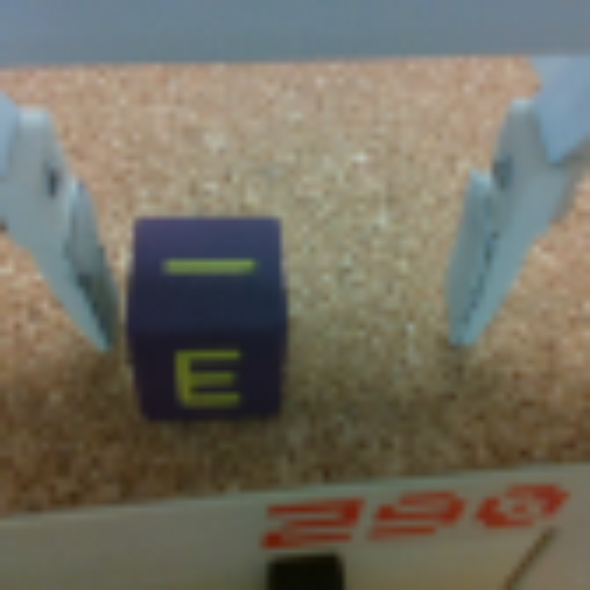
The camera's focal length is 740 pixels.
From the camera's viewpoint, the closer of the spot at pixel [179, 158] and the spot at pixel [172, 410] is the spot at pixel [172, 410].
Along the camera's viewing axis, the spot at pixel [249, 495] is 0.171 m out.
Looking through the camera, the spot at pixel [347, 340] is about 0.199 m away.
The spot at pixel [333, 396] appears at a camera distance of 0.187 m.
Ranking the spot at pixel [417, 572] and the spot at pixel [94, 558] by depth, the farther comes out as the spot at pixel [417, 572].
Straight-line distance, the spot at pixel [347, 340] to the spot at pixel [417, 572]: 0.083 m.
The straight-line distance between the spot at pixel [94, 558] and the spot at pixel [333, 396] is 0.072 m.
